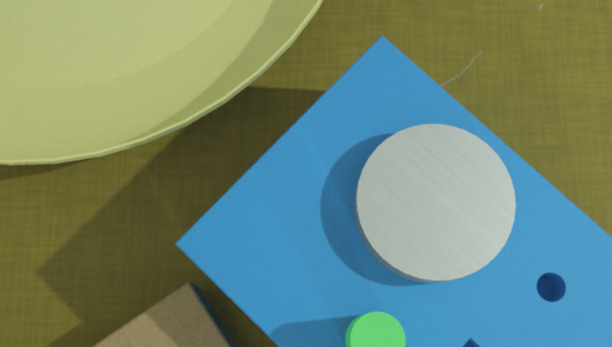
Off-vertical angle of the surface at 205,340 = 90°
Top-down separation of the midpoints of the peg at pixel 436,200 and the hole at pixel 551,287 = 2 inches
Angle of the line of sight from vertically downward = 12°
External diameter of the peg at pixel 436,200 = 2 inches
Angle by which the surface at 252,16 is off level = 21°
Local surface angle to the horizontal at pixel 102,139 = 34°
